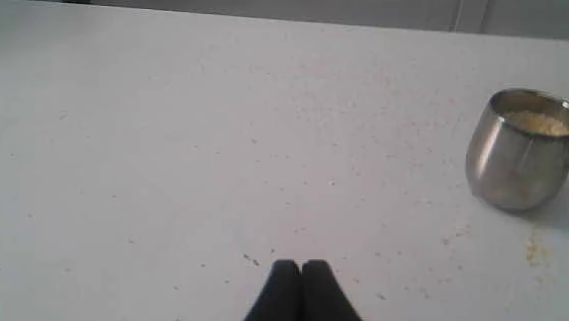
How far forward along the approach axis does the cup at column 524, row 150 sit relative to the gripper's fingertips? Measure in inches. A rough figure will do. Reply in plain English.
Along the tool axis, the cup at column 524, row 150 sits beyond the tool tip by 9 in.

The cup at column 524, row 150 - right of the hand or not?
yes

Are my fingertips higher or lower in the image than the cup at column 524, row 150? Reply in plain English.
The fingertips are lower in the image.

